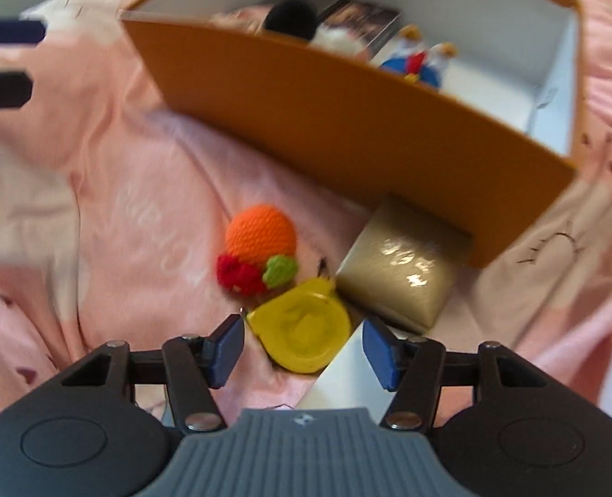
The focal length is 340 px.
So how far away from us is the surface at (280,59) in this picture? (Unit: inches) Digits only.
5.7
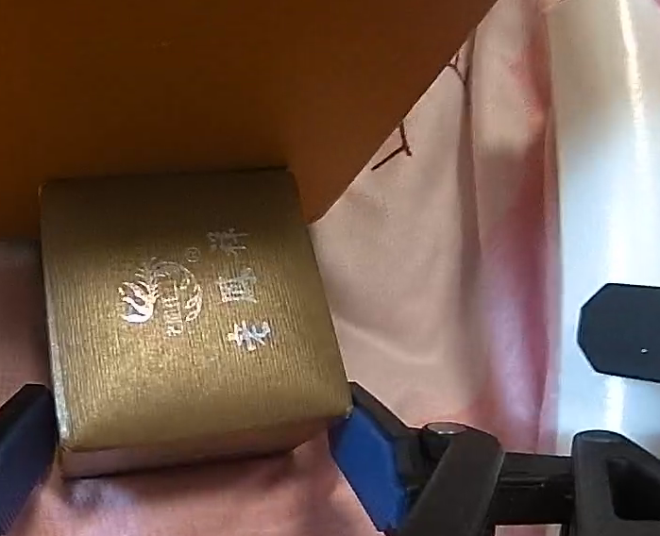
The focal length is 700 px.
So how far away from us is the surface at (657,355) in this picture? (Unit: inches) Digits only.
4.9
